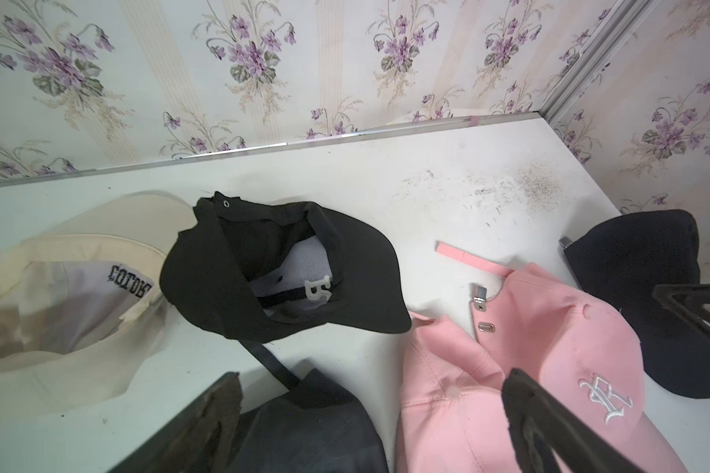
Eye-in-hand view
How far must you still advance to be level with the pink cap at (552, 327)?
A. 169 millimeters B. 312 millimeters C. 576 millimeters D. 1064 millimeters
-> A.
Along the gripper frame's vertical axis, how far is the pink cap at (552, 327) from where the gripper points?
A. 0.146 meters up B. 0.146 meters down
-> B.
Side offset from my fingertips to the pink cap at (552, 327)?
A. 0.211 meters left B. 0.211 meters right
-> B.
